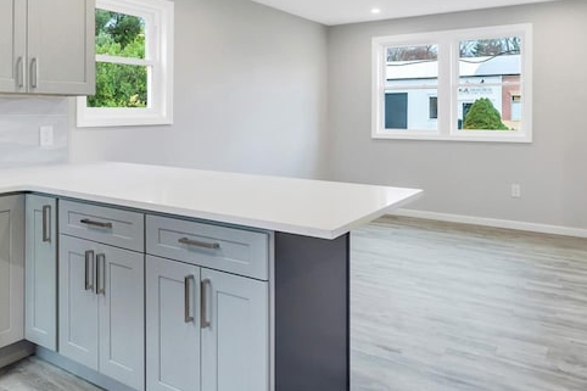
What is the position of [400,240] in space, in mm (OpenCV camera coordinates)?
(1030, 395, 5326)

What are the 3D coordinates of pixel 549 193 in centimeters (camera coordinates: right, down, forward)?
(264, -7, 561)

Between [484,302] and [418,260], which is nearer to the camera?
[484,302]

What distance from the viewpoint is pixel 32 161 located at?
3.32 metres

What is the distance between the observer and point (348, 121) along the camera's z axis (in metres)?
6.79

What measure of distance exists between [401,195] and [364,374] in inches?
40.6

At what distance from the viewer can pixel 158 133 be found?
14.1 ft

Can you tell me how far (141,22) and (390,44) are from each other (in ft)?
11.1

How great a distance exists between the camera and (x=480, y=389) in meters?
2.69

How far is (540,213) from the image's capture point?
5.69 meters

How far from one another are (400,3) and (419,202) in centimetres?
240

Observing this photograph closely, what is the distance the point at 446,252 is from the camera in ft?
16.1

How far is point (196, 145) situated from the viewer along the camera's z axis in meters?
4.70

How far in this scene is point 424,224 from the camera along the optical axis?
6053 millimetres

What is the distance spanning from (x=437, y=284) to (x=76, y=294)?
101 inches

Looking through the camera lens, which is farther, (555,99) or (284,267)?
(555,99)

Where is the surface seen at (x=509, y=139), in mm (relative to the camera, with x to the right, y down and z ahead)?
(2318, -635, 5734)

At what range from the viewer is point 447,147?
613cm

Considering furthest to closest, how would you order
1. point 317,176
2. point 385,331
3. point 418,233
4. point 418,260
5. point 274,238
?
point 317,176 > point 418,233 > point 418,260 > point 385,331 > point 274,238

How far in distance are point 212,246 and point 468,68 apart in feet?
15.8

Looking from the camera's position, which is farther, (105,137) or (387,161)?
(387,161)

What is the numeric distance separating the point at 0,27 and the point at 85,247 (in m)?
1.36

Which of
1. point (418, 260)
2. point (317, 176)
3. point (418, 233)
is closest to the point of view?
point (418, 260)
